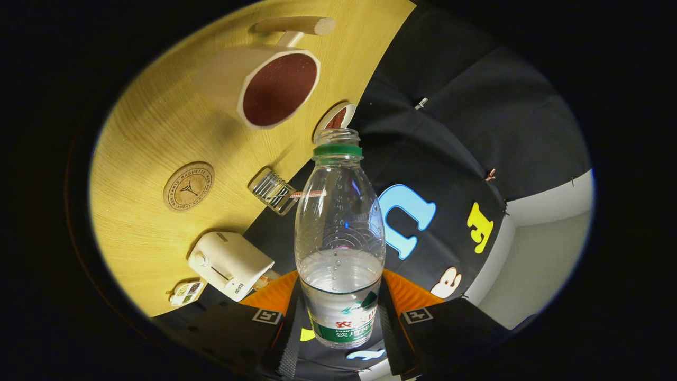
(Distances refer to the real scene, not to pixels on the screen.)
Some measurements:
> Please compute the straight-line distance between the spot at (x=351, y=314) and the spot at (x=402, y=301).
~3.7 cm
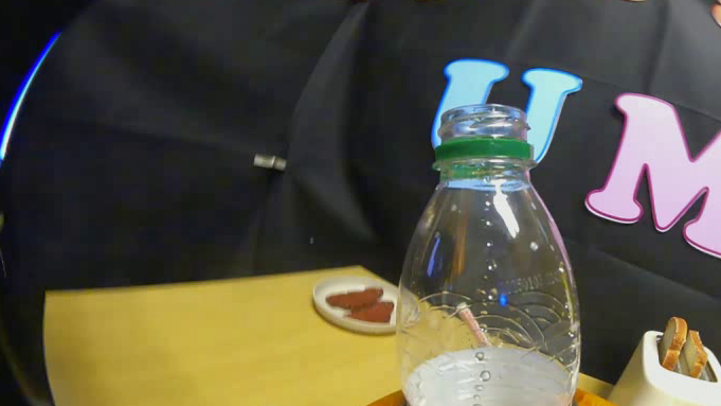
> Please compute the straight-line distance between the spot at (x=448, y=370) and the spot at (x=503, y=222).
~5.2 cm
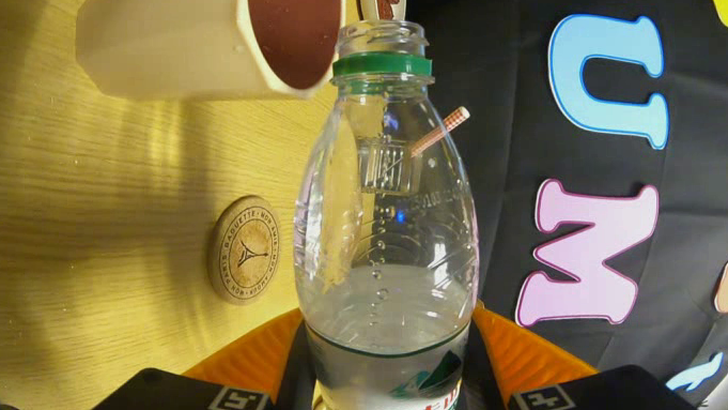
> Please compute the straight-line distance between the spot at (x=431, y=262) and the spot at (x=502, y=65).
~65.9 cm
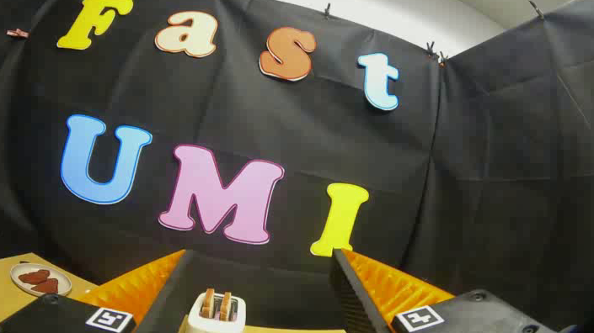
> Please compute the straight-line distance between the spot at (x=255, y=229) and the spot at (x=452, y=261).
~68.6 cm
